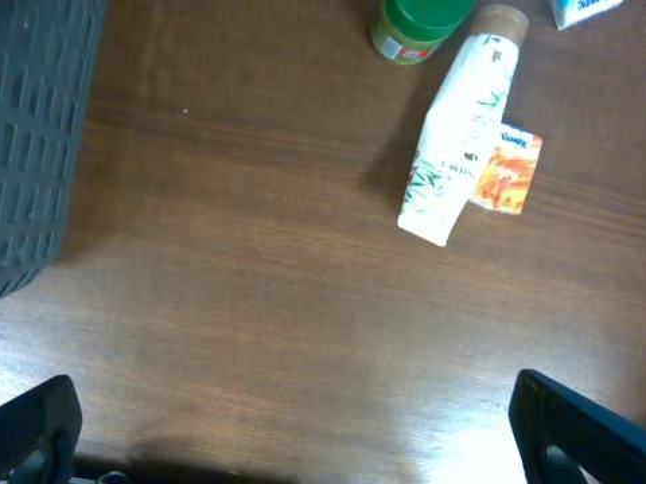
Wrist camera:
How far away from the viewer does point x=467, y=382 sit, in centimetres? Answer in a sentence.
Answer:
That's 44.3 centimetres.
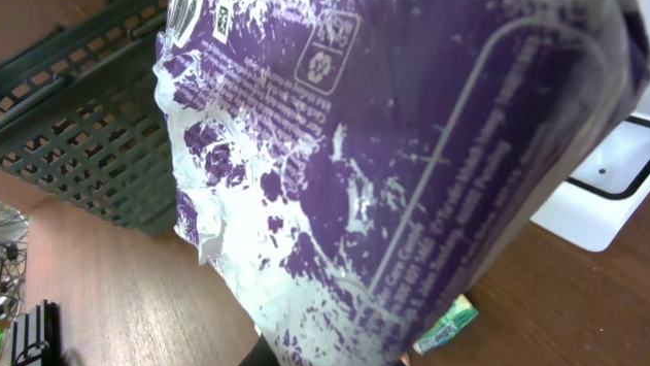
How far away from the viewer does point x=71, y=310 sit, in centimetres? Answer in a sentence.
Answer:
That's 53.7 centimetres.
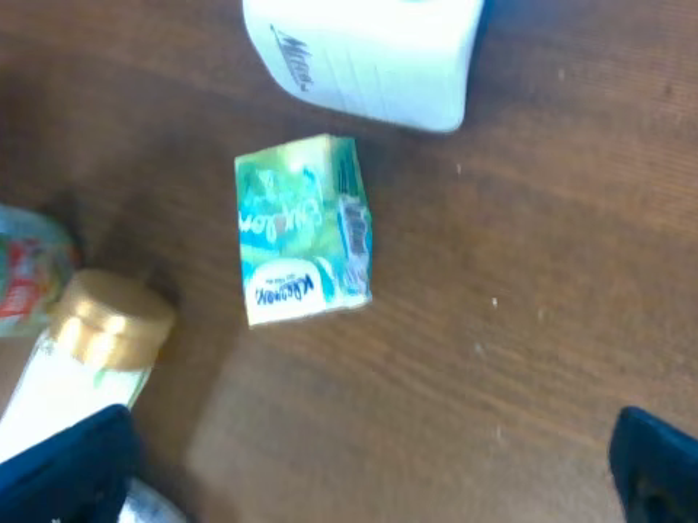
How far away from the viewer does point x=252, y=186 sit, in centimetres? Answer in a sentence.
Answer:
That's 19.8 centimetres.
